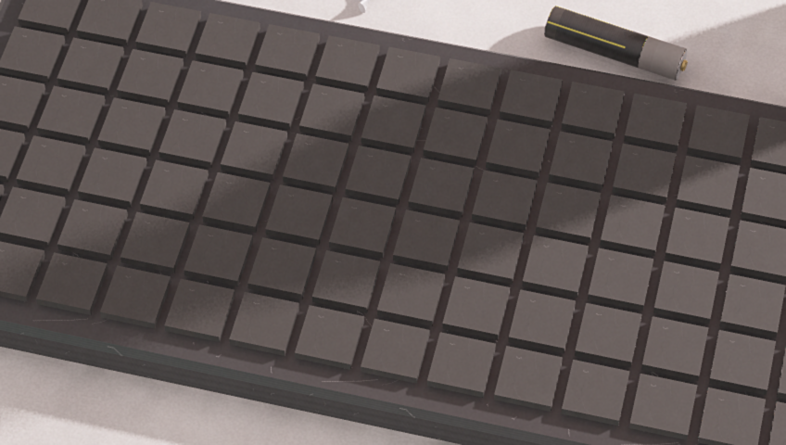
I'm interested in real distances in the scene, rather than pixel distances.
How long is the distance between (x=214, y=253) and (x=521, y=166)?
94 millimetres

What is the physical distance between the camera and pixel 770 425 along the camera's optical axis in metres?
0.623

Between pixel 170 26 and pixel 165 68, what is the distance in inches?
0.63

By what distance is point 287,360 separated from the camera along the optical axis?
2.084 feet

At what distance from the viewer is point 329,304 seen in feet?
2.115

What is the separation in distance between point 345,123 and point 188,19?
0.206ft

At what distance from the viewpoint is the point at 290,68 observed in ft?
2.257

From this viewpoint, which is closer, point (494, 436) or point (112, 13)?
point (494, 436)

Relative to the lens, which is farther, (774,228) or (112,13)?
(112,13)

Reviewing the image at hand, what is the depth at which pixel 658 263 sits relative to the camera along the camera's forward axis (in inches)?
25.67

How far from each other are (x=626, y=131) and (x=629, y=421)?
96mm

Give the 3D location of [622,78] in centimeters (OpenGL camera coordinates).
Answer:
(7.0, 4.4, -68.9)

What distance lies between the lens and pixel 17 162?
0.673m

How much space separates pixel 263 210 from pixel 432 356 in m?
0.069

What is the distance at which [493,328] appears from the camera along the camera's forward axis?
637mm

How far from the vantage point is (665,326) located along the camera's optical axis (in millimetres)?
637

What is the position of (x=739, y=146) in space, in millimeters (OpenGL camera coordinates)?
(103, 23, -671)

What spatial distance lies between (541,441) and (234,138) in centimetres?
13.3

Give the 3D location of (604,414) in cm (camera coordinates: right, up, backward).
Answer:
(5.8, -5.3, -62.2)

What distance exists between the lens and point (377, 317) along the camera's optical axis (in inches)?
25.30
